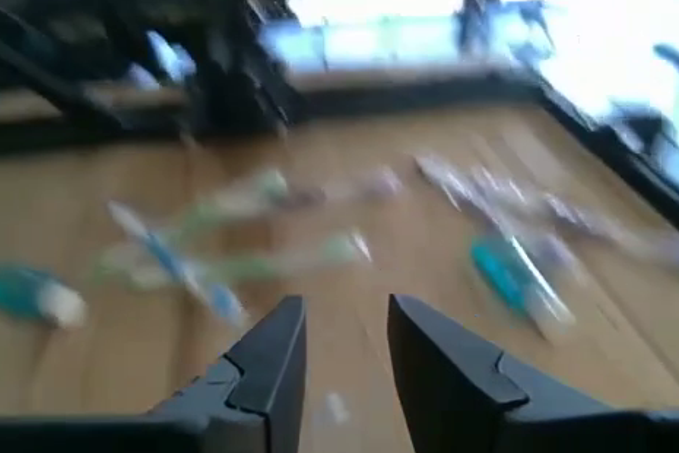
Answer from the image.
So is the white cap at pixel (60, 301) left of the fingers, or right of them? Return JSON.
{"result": "left"}

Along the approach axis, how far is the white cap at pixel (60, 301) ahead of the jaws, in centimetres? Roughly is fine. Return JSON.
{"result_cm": 20}

